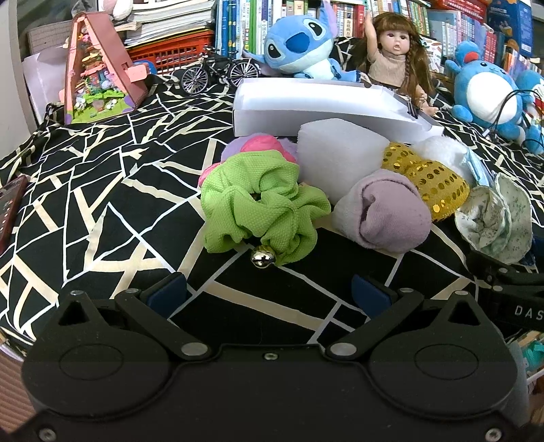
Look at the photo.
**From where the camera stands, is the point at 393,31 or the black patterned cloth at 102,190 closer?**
the black patterned cloth at 102,190

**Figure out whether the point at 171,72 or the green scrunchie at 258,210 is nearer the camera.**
the green scrunchie at 258,210

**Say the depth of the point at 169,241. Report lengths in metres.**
0.176m

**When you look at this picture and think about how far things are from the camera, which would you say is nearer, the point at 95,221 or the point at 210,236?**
the point at 210,236

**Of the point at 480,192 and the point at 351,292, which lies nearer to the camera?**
the point at 351,292

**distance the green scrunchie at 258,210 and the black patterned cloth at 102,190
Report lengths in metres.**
0.190m

